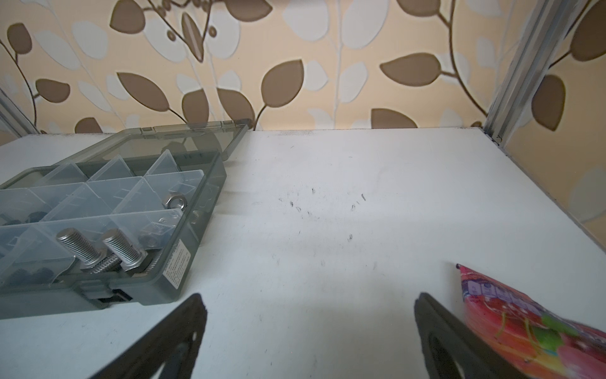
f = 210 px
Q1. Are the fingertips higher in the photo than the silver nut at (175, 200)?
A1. No.

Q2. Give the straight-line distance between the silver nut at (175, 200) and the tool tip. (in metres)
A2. Right now, the silver nut at (175, 200) is 0.243 metres from the gripper tips.

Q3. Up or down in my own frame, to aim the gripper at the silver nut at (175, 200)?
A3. In the tool frame, pointing straight at the silver nut at (175, 200) requires the gripper to move down.

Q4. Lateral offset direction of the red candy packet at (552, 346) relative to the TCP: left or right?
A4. Horizontally, the red candy packet at (552, 346) is offset from the gripper to the right.

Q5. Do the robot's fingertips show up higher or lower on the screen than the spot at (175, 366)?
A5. In the picture, the robot's fingertips appear higher than the spot at (175, 366).

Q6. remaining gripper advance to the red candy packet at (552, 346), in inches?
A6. The gripper's remaining advance to be level with the red candy packet at (552, 346) is 0.4 inches.

